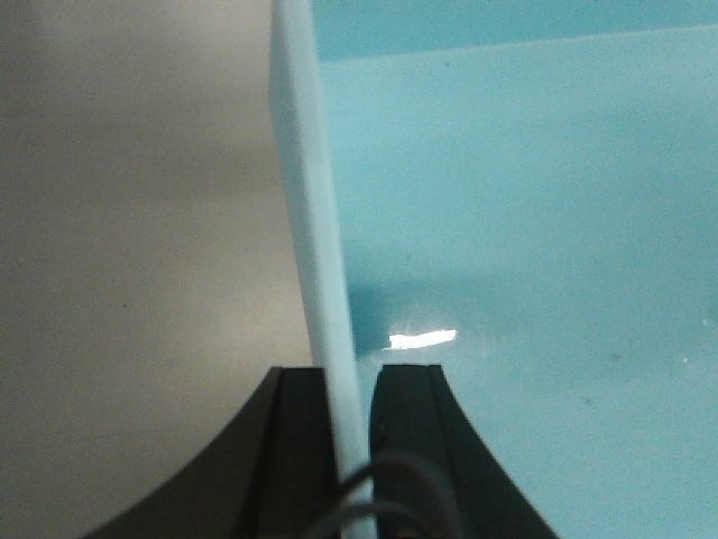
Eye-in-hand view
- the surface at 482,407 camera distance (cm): 18.2
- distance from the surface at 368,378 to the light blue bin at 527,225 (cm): 7.8
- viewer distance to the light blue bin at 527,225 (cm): 19.6
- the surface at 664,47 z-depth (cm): 21.4
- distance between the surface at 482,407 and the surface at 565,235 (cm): 6.8
